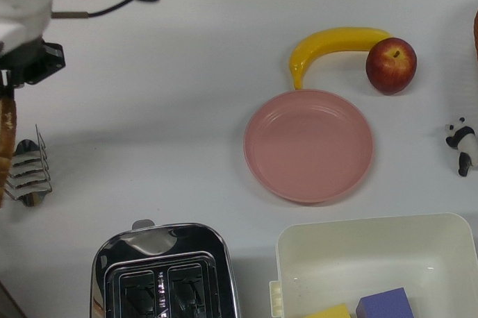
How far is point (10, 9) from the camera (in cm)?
56.1
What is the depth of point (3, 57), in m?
0.64
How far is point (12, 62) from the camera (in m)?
0.65
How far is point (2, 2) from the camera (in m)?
0.55
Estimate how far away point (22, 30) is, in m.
0.59
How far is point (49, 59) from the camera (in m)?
0.72
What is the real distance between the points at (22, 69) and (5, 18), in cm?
14.0
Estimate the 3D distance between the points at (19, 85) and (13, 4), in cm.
20.7
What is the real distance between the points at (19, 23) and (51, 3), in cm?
3.8
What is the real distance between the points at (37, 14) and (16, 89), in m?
0.21
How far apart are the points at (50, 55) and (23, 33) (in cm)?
12.4
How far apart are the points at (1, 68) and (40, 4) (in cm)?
16.3
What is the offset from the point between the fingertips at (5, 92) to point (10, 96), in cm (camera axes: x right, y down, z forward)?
1.0, 0.7, -0.7
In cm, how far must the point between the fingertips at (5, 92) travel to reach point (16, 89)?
2.6
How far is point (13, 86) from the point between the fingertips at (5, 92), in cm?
3.8
